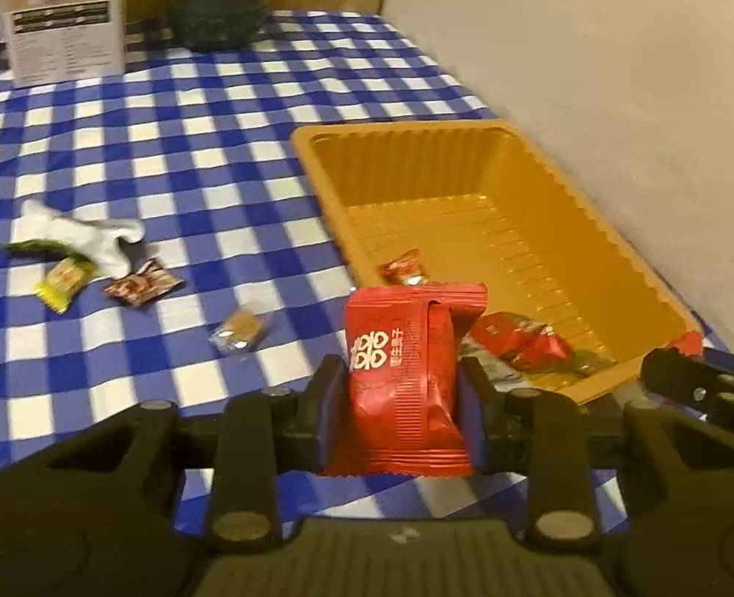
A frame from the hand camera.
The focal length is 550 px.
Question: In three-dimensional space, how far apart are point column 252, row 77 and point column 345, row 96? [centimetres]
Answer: The distance is about 10.8 centimetres.

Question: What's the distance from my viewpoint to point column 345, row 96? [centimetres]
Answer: The depth is 58.2 centimetres.

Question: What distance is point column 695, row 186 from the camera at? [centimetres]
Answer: I'd say 41.8 centimetres.

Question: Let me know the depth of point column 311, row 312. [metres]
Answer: The camera is 0.375 metres from point column 311, row 312.

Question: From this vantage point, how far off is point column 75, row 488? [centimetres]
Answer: Its depth is about 6.6 centimetres.

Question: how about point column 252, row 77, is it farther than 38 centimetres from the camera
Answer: yes

